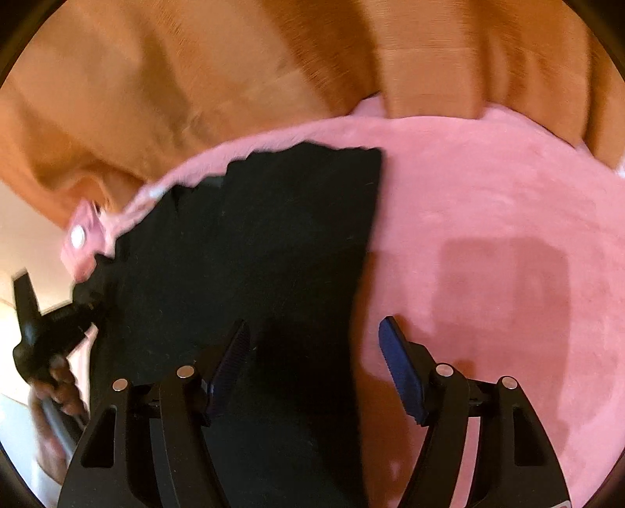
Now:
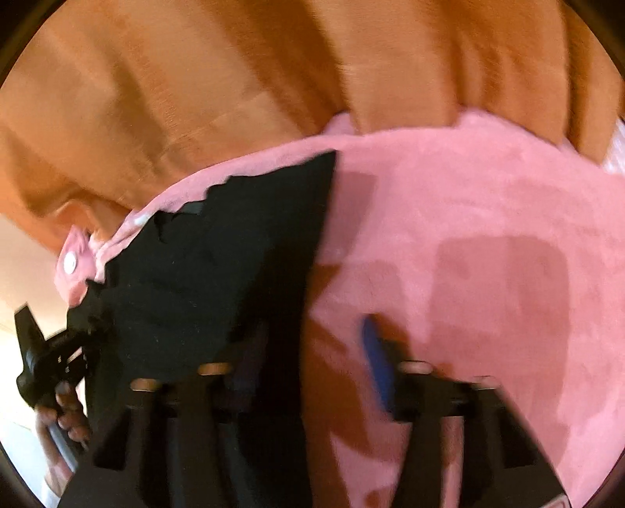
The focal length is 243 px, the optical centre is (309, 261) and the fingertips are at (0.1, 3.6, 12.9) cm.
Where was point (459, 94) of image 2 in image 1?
[486, 90]
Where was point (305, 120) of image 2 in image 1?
[335, 100]
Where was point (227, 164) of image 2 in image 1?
[252, 138]
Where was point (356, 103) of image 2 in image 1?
[388, 88]
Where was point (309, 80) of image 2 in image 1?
[342, 63]
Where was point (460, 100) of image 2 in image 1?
[487, 95]
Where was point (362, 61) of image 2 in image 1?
[398, 48]
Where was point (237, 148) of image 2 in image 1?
[264, 123]
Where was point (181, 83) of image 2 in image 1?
[213, 56]
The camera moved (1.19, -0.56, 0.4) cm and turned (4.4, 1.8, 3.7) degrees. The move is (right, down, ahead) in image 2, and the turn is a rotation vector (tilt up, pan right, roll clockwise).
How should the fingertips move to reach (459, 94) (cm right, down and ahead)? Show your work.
Same point in image 1: (486, 90)
Lens distortion: too large to triangulate
Depth ≈ 14.2 cm
Right of the camera ≈ 13.0 cm
Down from the camera ≈ -14.5 cm
From the fingertips = (right, down, depth) - fingertips = (13.0, -14.5, 14.2) - (0.1, 3.6, 12.9) = (12.9, -18.1, 1.3) cm
Would the fingertips close on that exact spot? no
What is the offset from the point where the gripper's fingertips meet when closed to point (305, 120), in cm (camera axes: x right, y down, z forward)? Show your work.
Same point in image 1: (335, 100)
Lens distortion: too large to triangulate
Depth ≈ 20.5 cm
Right of the camera ≈ -0.4 cm
Down from the camera ≈ -13.6 cm
From the fingertips = (right, down, depth) - fingertips = (-0.4, -13.6, 20.5) - (0.1, 3.6, 12.9) = (-0.5, -17.2, 7.6) cm
Would the fingertips close on that exact spot? no
